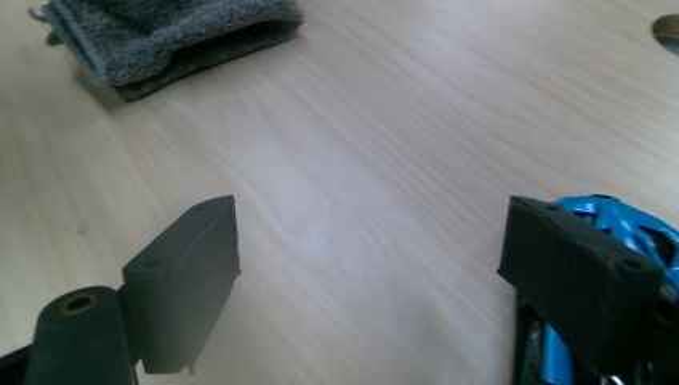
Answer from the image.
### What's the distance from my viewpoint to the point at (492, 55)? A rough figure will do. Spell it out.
Twenty-three centimetres.

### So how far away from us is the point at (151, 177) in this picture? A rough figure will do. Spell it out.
Twenty centimetres.

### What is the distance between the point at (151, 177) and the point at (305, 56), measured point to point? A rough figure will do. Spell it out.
Thirteen centimetres.

